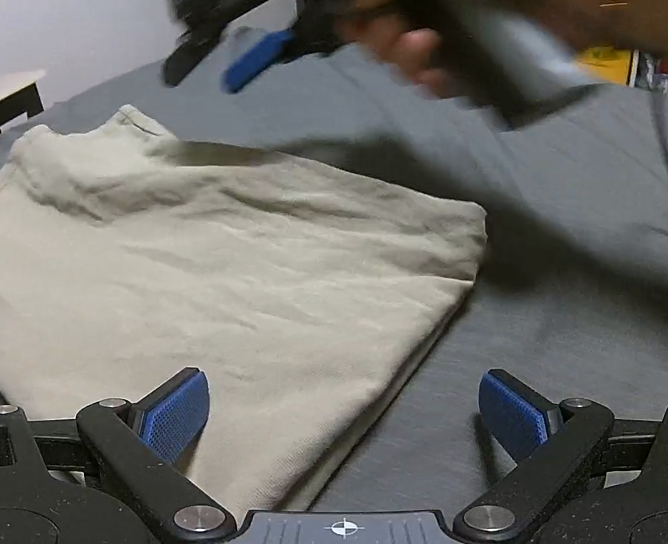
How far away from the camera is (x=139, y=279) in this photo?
21.1 centimetres

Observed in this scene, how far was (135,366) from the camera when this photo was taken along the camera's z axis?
0.172 meters

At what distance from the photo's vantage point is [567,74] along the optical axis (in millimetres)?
154

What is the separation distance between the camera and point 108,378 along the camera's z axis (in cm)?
16.8

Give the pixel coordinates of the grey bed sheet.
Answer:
(577, 222)

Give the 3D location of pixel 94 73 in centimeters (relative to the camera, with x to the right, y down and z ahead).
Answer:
(-92.9, -75.9, 164.2)

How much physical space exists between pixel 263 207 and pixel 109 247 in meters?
0.082

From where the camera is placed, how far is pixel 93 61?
5.301 feet

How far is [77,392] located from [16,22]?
5.727 ft

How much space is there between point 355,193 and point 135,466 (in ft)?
0.603

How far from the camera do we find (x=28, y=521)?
53 millimetres

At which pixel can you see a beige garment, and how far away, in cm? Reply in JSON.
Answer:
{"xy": [207, 275], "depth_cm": 21.2}

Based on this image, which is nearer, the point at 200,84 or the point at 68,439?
the point at 68,439

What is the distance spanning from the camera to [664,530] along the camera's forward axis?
0.050 metres

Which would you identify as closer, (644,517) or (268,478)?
(644,517)

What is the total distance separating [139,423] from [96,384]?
0.080 meters

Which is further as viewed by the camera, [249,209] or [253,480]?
[249,209]

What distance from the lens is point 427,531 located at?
0.059m

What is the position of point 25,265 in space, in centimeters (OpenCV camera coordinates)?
(-15.9, -0.2, 21.9)
